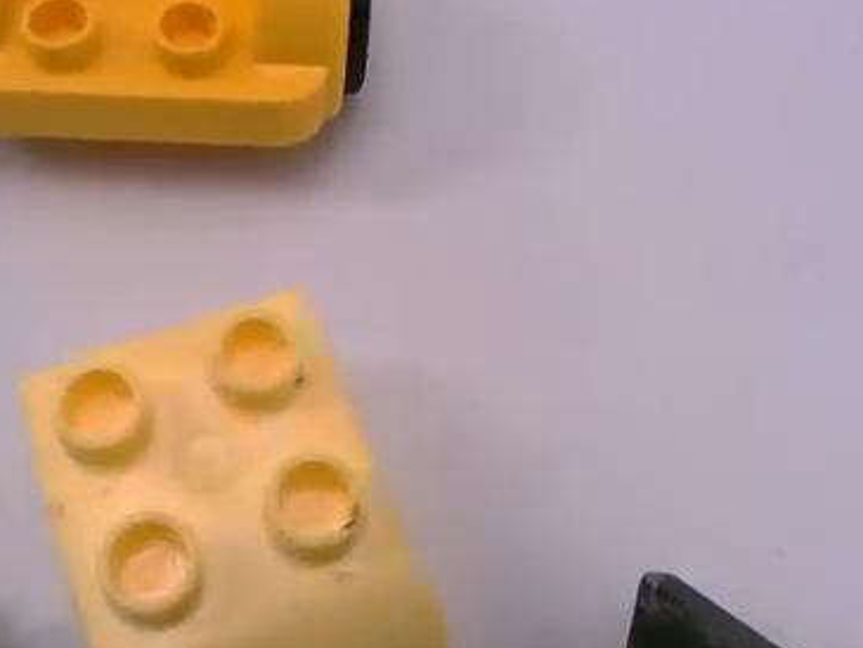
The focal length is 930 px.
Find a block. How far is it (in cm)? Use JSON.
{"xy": [206, 467], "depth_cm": 9.0}
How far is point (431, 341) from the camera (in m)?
0.122
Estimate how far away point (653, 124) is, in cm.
14.0
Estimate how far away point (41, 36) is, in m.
0.117
